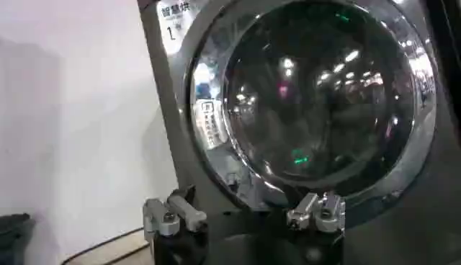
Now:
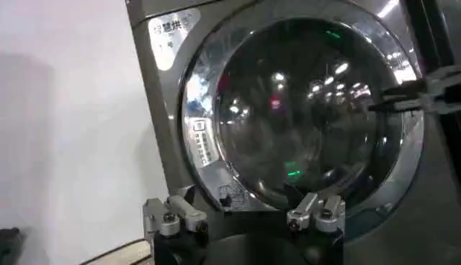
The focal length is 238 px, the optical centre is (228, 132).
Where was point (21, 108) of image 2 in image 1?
[27, 97]
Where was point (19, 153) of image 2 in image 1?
[26, 141]
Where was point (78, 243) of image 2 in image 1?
[86, 229]
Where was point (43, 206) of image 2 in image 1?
[51, 193]
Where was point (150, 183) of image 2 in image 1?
[156, 172]
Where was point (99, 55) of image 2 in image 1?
[104, 44]
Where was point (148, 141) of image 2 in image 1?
[154, 130]
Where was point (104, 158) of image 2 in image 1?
[110, 146]
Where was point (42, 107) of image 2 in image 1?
[49, 96]
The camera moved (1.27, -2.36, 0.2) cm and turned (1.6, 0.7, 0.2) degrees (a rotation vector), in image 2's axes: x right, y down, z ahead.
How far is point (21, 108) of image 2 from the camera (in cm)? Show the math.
Match in image 1: (27, 97)
Lens distortion: small
Corrected for the turn = (27, 97) rotated by (-1.6, -0.7, -0.2) degrees = (23, 104)
Shift in y = 104 - 108 = -4 px, too small to triangulate
Depth by eye ≈ 134.7 cm
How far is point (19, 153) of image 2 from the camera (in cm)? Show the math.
Match in image 1: (26, 141)
Lens distortion: small
Corrected for the turn = (26, 141) rotated by (-1.6, -0.7, -0.2) degrees = (21, 149)
Shift in y = 149 - 153 = -4 px, too small to triangulate
Depth by eye ≈ 134.0 cm
